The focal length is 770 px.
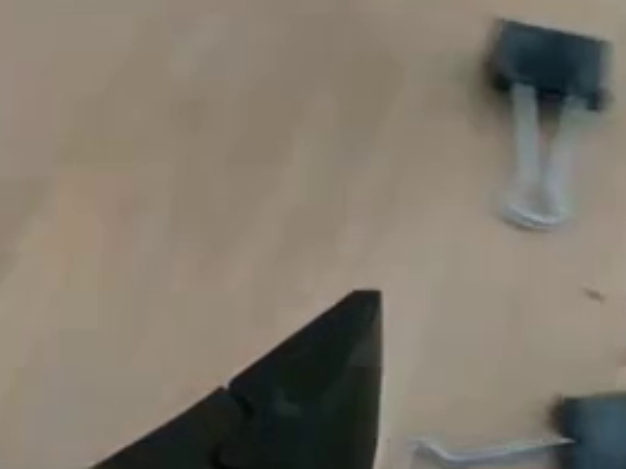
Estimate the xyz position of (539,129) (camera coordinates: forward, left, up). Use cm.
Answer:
(20.3, -6.2, 2.9)

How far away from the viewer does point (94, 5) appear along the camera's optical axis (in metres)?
0.213

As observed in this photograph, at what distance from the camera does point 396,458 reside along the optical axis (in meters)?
0.166

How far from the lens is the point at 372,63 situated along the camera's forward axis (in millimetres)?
211

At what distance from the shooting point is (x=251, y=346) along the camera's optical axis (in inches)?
6.91

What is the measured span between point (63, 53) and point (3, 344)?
76 mm

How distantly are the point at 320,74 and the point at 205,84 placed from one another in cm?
3.0

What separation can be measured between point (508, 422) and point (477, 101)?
87 mm

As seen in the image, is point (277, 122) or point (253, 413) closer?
point (253, 413)

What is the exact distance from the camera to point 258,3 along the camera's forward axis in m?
0.217

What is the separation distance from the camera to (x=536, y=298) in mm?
183

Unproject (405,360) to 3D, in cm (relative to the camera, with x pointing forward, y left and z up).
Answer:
(17.5, -2.2, -2.8)

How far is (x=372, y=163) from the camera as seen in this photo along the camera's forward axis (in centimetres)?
19.7

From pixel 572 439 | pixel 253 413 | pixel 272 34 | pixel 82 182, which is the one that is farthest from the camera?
pixel 272 34

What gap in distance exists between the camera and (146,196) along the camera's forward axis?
0.623 feet

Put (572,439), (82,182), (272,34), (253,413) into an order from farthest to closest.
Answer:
(272,34) > (82,182) > (572,439) > (253,413)

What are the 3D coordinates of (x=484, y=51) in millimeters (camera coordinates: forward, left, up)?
(215, -49, 53)

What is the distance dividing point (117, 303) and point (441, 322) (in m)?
0.072

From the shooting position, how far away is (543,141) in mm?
202

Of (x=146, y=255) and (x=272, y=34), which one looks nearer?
(x=146, y=255)

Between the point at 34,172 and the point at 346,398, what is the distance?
133 mm

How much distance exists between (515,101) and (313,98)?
5.4 cm
